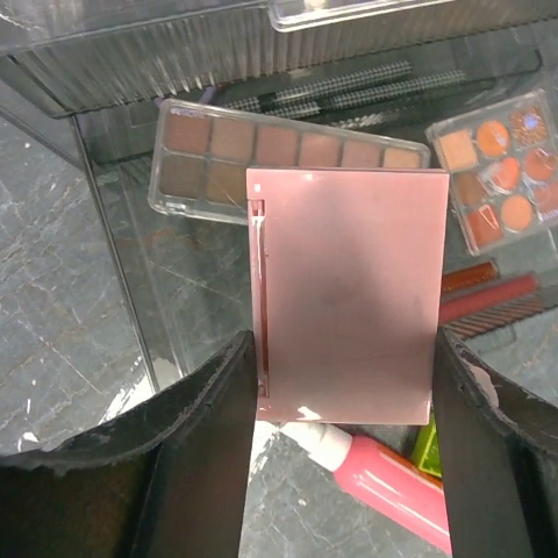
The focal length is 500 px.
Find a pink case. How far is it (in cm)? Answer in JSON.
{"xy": [345, 226], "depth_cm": 12.8}
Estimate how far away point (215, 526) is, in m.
0.092
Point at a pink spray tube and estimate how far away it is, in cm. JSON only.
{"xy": [376, 476], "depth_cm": 27.6}
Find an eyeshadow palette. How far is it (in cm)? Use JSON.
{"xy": [496, 144], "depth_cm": 26.2}
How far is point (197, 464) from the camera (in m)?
0.081
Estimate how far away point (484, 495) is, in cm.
9.0
